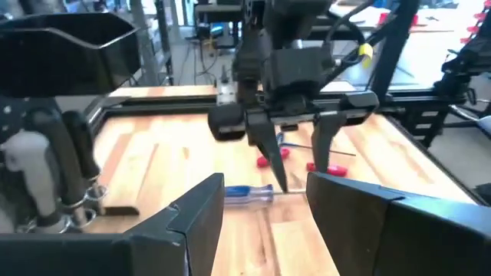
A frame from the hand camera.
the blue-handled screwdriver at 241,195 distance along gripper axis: 26.1 cm
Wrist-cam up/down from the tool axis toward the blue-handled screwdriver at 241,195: down
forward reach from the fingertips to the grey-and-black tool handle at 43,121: 10.5 cm
